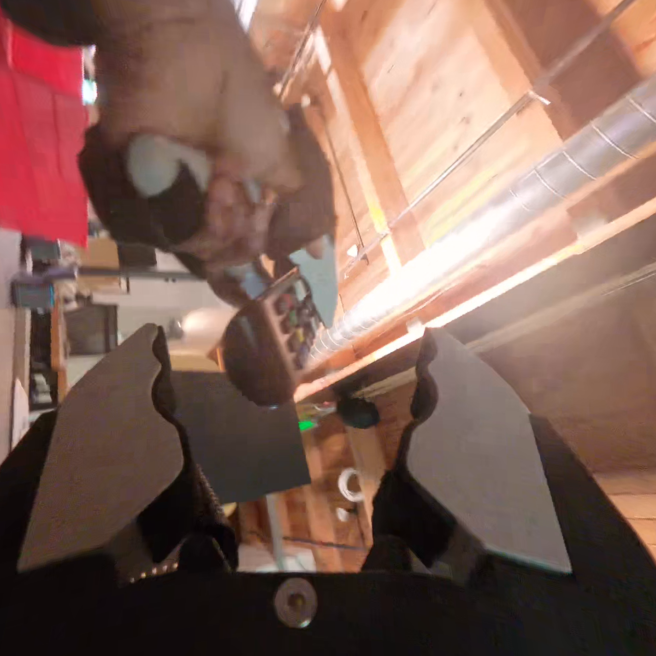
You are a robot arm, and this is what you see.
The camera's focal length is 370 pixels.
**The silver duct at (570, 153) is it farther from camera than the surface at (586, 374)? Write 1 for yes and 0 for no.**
0

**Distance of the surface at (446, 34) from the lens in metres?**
3.2 m

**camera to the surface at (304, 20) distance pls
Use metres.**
4.7 m

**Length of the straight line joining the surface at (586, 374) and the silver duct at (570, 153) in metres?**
1.3 m

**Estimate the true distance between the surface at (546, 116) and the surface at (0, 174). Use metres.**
2.6 m

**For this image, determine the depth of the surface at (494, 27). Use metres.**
2.5 m

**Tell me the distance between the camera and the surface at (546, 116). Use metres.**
2.2 m

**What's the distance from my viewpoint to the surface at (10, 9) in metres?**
0.1 m

